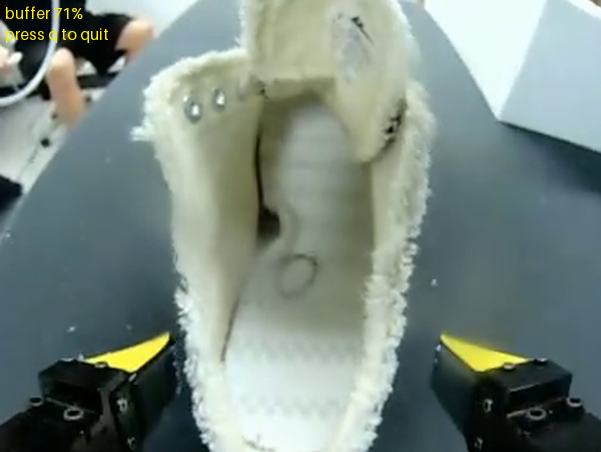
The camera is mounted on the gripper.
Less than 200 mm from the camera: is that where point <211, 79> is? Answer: yes
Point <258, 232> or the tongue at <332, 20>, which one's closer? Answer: the tongue at <332, 20>
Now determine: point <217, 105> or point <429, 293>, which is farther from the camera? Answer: point <429, 293>
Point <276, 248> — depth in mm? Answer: 177 mm
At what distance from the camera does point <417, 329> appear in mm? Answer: 162 mm
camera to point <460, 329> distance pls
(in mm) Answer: 162 mm
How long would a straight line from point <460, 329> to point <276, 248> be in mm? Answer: 105 mm
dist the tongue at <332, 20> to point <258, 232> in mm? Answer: 111 mm
